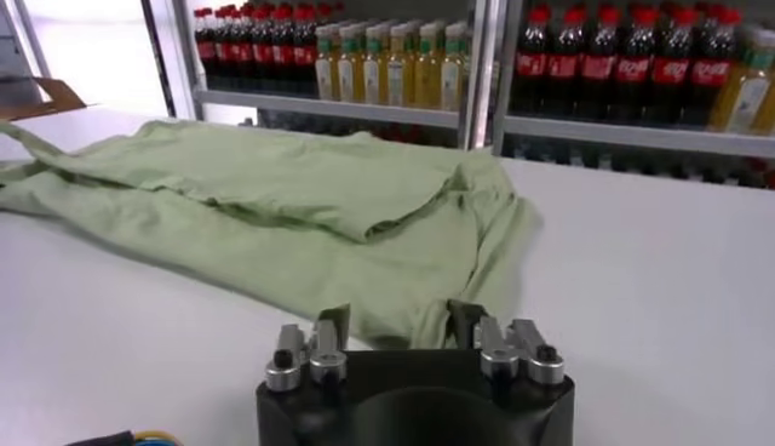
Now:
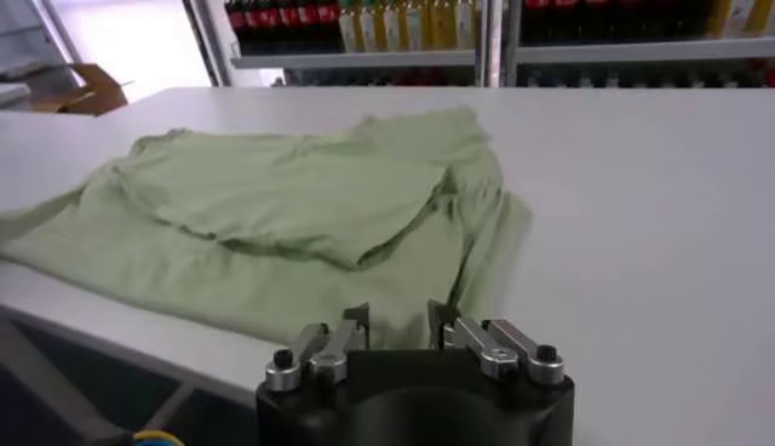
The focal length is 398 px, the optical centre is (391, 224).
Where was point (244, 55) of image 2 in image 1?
[210, 88]
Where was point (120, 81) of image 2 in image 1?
[86, 102]
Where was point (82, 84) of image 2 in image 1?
[46, 99]
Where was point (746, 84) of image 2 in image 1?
[746, 182]
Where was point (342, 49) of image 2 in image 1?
[316, 94]
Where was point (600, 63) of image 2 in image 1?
[591, 142]
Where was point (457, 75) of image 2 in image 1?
[438, 137]
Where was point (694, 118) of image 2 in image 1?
[744, 228]
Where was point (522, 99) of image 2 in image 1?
[509, 174]
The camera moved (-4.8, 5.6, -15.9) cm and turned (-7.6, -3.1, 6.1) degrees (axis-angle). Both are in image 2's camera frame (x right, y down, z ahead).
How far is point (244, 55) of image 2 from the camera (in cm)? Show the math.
Same point in image 1: (210, 88)
Lens distortion: small
Without the rotation = (210, 88) rotated by (7.6, 3.1, -6.1) degrees = (210, 50)
Disparity in x = 210 - 244 = -34 px
Pixels from centre = 210 - 391 = -181 px
Depth = (focal length * move right - pixels from centre * move ahead) / disparity = (398 * (-4.8) - (-181) * (-15.9)) / (-34) = (-1910.4 - 2877.9) / (-34) = -4788.3 / (-34) = 140.8 cm
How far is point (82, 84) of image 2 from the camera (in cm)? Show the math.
Same point in image 1: (46, 99)
Lens distortion: small
Without the rotation = (46, 99) rotated by (7.6, 3.1, -6.1) degrees = (54, 83)
Disparity in x = 54 - 82 = -28 px
Pixels from centre = 54 - 391 = -337 px
Depth = (focal length * move right - pixels from centre * move ahead) / disparity = (398 * (-4.8) - (-337) * (-15.9)) / (-28) = (-1910.4 - 5358.3) / (-28) = -7268.7 / (-28) = 259.6 cm
